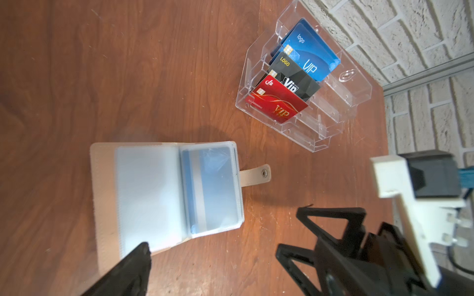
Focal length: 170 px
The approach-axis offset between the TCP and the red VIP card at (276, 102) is 20.5 centimeters.
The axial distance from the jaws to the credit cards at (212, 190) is 9.4 centimeters.
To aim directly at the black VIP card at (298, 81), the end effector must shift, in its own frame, up.
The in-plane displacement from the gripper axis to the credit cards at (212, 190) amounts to 2.4 centimeters left and 3.7 centimeters down.
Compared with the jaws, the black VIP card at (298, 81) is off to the right.
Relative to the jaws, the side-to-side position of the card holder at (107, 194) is 12.0 centimeters left.
